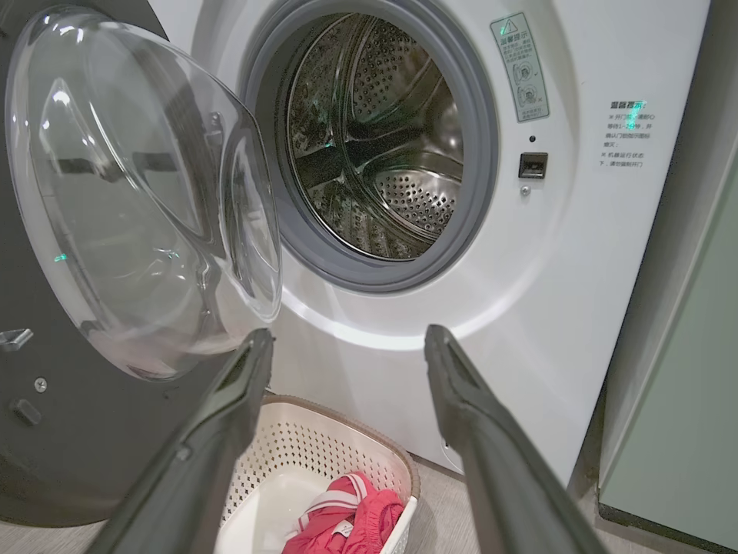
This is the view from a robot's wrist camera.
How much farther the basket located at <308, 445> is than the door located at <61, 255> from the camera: 409 mm.
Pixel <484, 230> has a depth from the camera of 397 mm.
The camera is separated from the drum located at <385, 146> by 795 mm.
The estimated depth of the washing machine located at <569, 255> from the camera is 349 mm.
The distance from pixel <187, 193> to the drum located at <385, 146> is 607 mm.
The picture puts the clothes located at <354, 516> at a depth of 480 mm.
